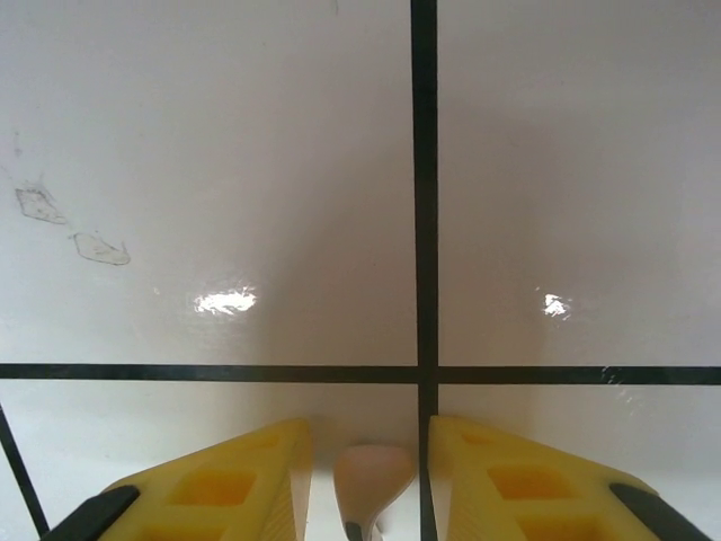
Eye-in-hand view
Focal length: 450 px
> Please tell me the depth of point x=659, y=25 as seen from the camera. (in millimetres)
63
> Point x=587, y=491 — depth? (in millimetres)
61
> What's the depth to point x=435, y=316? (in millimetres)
83
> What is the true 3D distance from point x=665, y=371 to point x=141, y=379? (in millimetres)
105
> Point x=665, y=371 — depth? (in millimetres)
82
